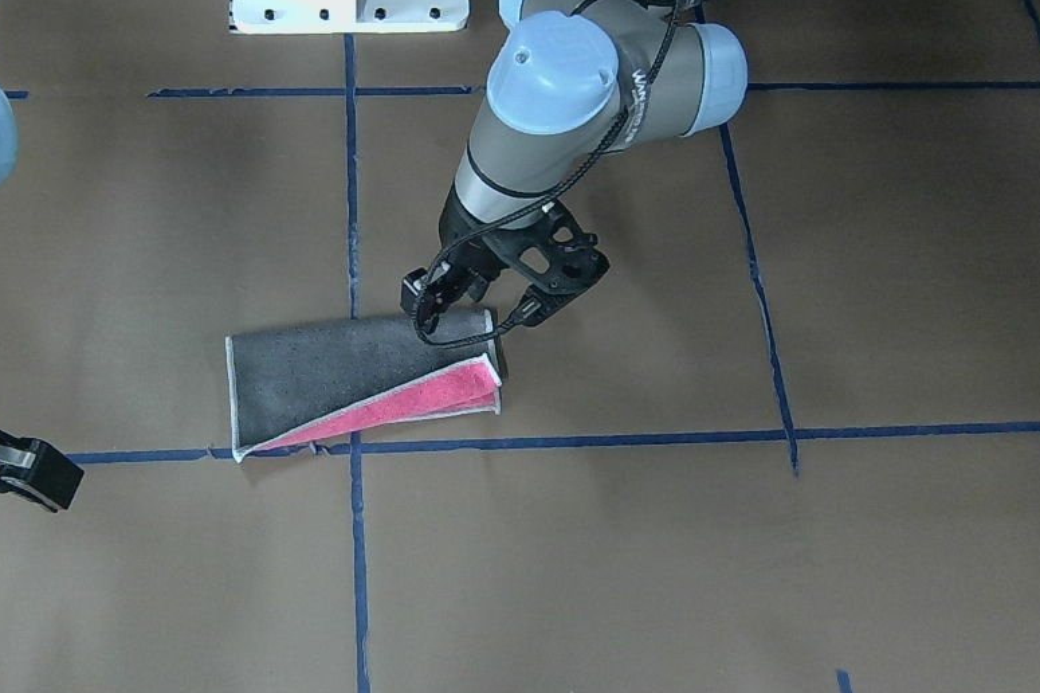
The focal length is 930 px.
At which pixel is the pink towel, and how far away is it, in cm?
(295, 384), 85.0 cm
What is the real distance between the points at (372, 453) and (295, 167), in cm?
31.7
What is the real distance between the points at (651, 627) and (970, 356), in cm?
42.4
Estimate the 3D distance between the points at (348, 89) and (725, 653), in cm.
66.3
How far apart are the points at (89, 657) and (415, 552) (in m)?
0.28
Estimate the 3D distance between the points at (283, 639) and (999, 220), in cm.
83.2
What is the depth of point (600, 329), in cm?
89.1
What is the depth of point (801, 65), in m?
1.04
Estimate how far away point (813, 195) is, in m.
0.97
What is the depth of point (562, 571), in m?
0.80
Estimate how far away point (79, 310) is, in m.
0.88
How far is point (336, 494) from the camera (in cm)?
81.7
